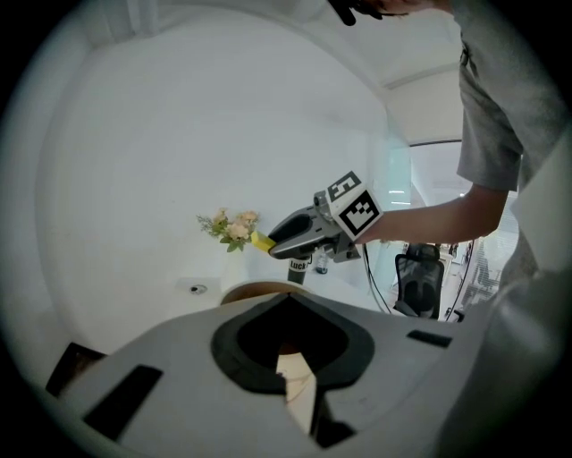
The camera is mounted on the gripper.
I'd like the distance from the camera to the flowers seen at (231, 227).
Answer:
39.0 cm.
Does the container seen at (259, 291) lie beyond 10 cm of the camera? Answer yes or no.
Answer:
Yes
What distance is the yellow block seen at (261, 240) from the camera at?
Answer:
Close to 23.1 cm.
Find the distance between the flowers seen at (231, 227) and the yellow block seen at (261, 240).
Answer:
Looks like 20.3 cm.
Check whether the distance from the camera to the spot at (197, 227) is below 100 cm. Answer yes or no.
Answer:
Yes
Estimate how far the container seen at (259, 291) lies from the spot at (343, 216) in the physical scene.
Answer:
Looks like 21.9 cm.
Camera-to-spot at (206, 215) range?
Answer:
Roughly 48.4 cm from the viewpoint.
